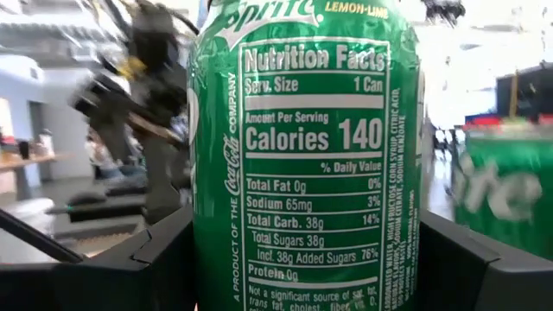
**camera to pixel (68, 55) distance pls
A. 1.864 m
B. 2.730 m
C. 3.997 m
D. 1.273 m**
C.

**Has pixel (367, 42) got more than 0.03 m of space between it and the camera?
A. No
B. Yes**
B.

**Pick the nearer of pixel (82, 199) and pixel (54, 179).
A. pixel (82, 199)
B. pixel (54, 179)**
A.

**Depth of pixel (295, 263) from the viewer?
A. 0.031 m
B. 0.062 m**
B.

**How far is pixel (136, 183) from where the picture was taken?
A. 1.211 m
B. 2.601 m**
A.

